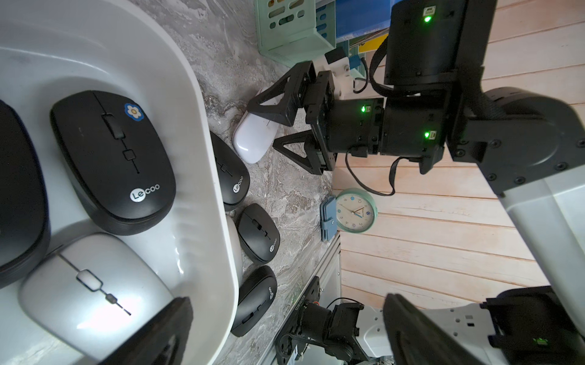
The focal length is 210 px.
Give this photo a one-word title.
Mice

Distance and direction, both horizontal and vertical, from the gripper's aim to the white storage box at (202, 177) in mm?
Left: 66 mm, up: 22 mm.

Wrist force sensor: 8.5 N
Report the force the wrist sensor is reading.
8.5 N

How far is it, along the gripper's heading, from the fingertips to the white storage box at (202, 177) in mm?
~84 mm.

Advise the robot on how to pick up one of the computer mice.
Grip it gently across its sides and avoid pressing the buttons or scroll wheel.

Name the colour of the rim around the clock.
Pale green

